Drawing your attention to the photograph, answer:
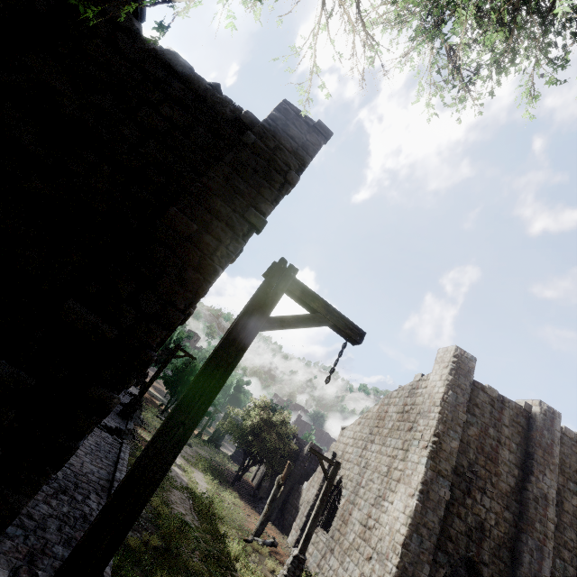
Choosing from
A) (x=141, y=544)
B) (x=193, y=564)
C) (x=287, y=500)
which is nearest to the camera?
(x=141, y=544)

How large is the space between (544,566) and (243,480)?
2761 cm

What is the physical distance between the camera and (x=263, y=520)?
48.1ft

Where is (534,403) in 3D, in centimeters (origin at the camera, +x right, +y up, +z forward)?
(1256, -588, 1475)

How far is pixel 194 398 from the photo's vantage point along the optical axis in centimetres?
285

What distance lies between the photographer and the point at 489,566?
11641 millimetres

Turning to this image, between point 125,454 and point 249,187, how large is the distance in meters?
10.5

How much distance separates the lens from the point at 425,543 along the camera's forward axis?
36.4 feet

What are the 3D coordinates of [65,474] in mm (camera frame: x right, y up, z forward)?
(-5317, -4437, 6875)

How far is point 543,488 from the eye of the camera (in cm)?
1292

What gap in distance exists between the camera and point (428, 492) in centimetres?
1180

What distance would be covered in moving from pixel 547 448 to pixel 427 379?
18.9 ft

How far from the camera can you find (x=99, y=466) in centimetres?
841

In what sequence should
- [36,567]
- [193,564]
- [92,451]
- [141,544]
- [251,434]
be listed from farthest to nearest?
[251,434]
[92,451]
[193,564]
[141,544]
[36,567]

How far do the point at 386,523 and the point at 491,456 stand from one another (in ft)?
18.9

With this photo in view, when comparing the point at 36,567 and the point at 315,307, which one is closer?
the point at 315,307

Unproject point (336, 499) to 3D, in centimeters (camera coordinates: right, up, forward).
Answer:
(299, -1311, 1789)

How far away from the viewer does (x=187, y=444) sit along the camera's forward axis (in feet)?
100.0

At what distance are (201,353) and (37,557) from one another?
63153mm

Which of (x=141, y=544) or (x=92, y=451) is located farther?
(x=92, y=451)

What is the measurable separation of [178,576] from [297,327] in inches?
345

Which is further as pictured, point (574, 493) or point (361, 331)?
point (574, 493)

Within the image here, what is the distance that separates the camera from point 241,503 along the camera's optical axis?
19.7 m
